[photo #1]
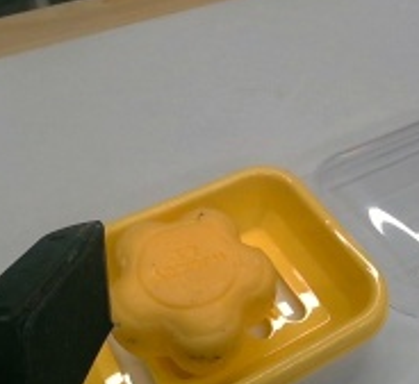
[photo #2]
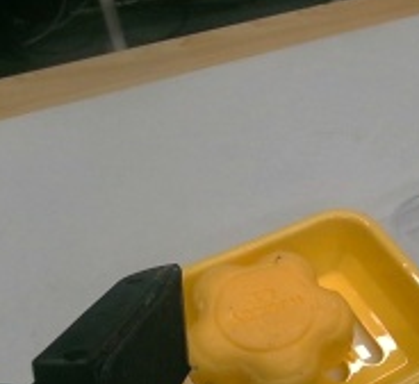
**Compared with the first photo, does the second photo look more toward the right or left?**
left

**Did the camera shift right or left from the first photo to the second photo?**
left

